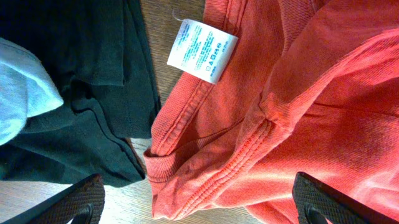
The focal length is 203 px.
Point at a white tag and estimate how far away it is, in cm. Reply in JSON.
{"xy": [202, 50], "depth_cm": 13.0}
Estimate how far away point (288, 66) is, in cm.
10.6
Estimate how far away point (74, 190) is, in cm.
7.5
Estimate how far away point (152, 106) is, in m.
0.156
